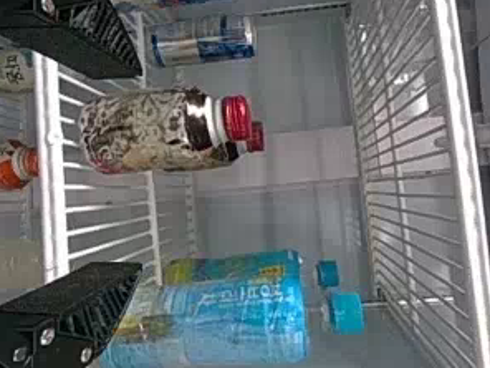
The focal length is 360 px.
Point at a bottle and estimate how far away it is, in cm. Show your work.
Location: (2, 159)
Opposite edges: (1, 142), (5, 190)
Size in the image = √((5 - 1)² + (190 - 142)²) = 48 px
True size ≈ 6.1 cm
Depth = focal length · true size / size in the image = 360 · 6.1 / 48 = 45.8 cm
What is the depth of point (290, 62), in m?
0.600
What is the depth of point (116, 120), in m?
0.273
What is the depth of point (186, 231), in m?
0.560
